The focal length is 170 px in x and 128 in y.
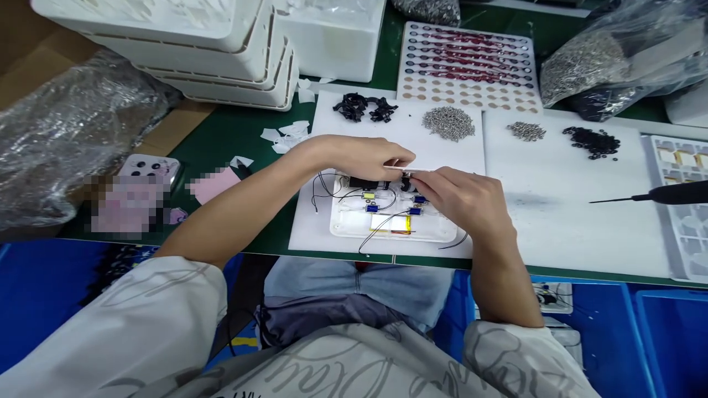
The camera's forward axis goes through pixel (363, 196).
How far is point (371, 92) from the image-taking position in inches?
13.35

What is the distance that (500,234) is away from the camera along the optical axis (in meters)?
0.206

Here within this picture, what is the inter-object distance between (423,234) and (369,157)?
0.571ft

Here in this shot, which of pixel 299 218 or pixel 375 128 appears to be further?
pixel 375 128

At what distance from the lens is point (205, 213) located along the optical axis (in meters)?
0.184

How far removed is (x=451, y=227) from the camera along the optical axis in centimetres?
26.4

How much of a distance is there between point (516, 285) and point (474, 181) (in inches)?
7.99

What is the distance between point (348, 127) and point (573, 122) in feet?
1.458

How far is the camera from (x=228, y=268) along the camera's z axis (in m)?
0.545

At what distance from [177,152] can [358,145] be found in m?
0.333

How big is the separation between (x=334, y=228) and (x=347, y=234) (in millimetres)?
24

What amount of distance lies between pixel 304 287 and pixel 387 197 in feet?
1.008

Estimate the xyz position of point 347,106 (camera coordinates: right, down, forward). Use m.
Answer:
(-0.028, -0.211, 0.306)

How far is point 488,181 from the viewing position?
19.1 cm

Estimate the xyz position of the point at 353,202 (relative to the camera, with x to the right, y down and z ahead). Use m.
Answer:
(-0.015, 0.011, 0.271)

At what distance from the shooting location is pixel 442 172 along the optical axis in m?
0.202

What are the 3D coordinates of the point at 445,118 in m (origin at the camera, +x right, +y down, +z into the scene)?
(0.151, -0.191, 0.318)

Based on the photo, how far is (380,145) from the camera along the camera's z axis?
19.3 cm

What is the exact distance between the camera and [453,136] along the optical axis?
315 millimetres
